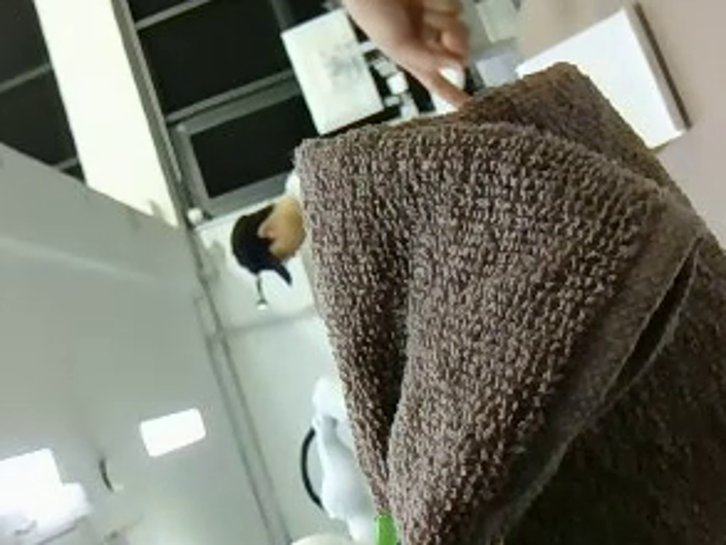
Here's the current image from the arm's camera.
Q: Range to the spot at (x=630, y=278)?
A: 0.4ft
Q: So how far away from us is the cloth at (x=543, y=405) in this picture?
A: 0.4ft
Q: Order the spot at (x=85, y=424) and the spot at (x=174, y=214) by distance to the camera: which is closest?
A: the spot at (x=85, y=424)
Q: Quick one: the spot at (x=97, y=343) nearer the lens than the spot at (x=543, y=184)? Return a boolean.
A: false
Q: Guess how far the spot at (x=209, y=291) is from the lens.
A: 18.5ft
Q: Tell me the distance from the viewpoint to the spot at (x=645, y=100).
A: 2.2ft
